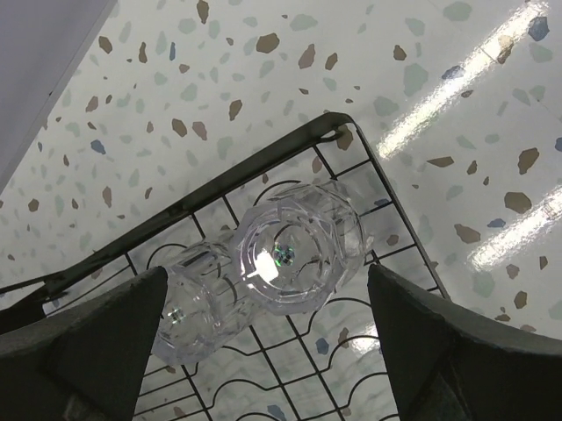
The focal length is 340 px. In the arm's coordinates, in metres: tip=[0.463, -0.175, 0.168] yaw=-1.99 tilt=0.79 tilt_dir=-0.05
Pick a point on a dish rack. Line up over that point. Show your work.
Dish rack: at (299, 367)
Spot straight below the gripper: (296, 250)
Gap right in the image ≈ -0.030 m
Gap up in the image ≈ -0.137 m
Image right, in the arm's axes = (cos(yaw), sin(yaw)) = (cos(-1.99), sin(-1.99)) = (-0.407, -0.913)
Image up, in the arm's axes = (-sin(yaw), cos(yaw)) = (0.913, -0.407)
Move = gap right · image right + gap up · image up = -0.030 · (-0.407, -0.913) + (-0.137) · (0.913, -0.407) = (-0.113, 0.083) m
Goal = tip + move = (0.463, -0.175) + (-0.113, 0.083) = (0.350, -0.092) m
Distance to move = √((-0.113)² + 0.083²) = 0.140 m
Already lined up (within 0.02 m)? 0.140 ≥ 0.02, so no
